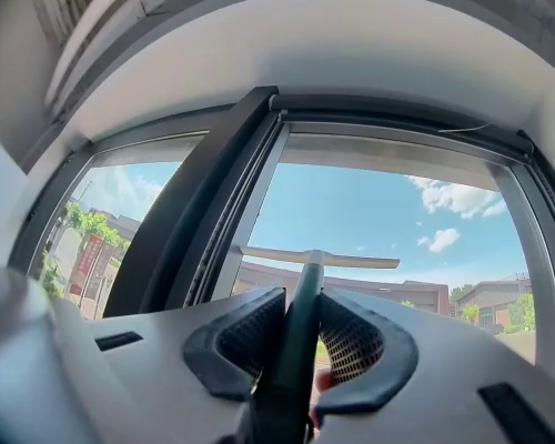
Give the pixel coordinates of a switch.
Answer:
I don't see the switch anywhere in the frame.
